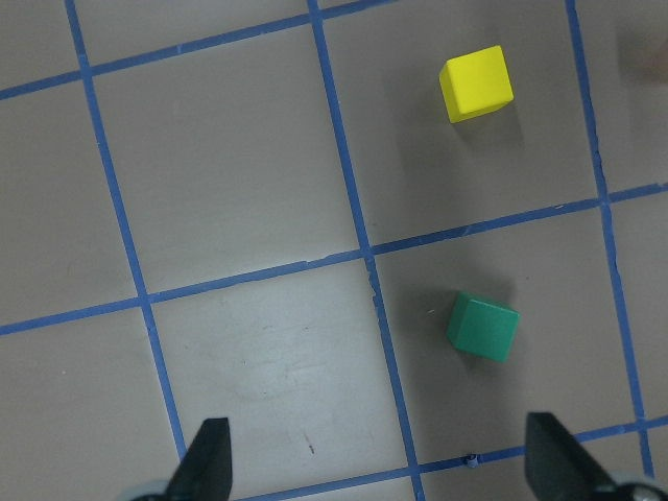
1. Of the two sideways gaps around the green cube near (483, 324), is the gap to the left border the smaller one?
no
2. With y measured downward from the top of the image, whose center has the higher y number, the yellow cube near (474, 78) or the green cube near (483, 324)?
the green cube
